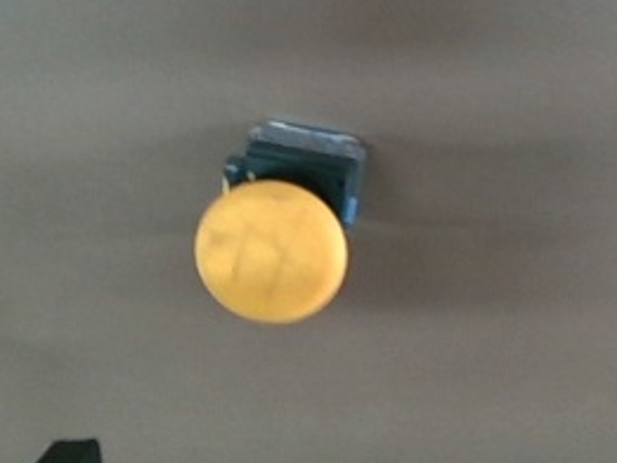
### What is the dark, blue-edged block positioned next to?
The dark block is right next to the round orange-yellow disc, partly hidden behind it.

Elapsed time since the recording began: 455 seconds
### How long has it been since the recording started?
455 seconds

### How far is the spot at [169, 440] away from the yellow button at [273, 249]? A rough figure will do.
6 inches

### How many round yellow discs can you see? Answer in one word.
One

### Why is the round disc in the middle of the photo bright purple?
The round disc isn't purple; it is orange-yellow.

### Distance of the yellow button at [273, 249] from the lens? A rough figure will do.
9 inches

